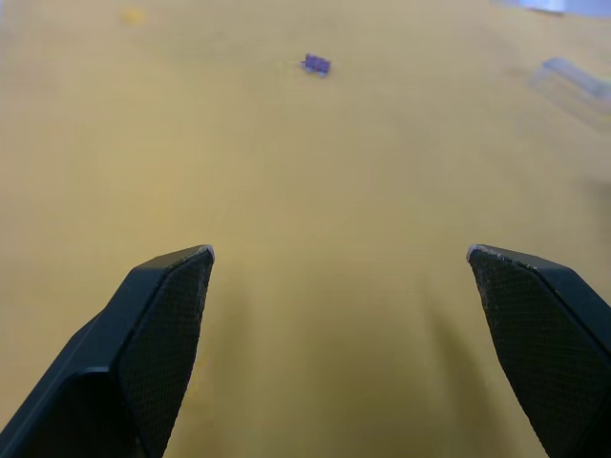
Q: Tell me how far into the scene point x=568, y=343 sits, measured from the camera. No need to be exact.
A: 6 cm
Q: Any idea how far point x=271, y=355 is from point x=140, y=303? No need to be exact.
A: 6 cm
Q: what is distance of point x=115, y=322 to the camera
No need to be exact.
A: 6 cm
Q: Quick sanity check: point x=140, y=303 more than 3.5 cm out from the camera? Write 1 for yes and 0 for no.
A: 1
